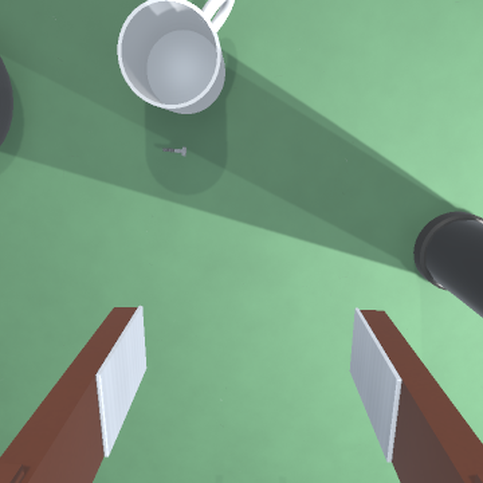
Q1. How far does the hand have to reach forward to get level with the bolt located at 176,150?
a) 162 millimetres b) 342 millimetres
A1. b

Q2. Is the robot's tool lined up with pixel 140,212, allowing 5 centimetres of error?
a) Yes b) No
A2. b

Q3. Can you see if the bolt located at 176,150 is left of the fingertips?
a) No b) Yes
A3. b

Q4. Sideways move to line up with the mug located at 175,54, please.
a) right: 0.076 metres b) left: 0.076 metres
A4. b

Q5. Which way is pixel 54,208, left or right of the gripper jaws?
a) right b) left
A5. b

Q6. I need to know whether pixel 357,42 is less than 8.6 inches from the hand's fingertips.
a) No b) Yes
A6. a

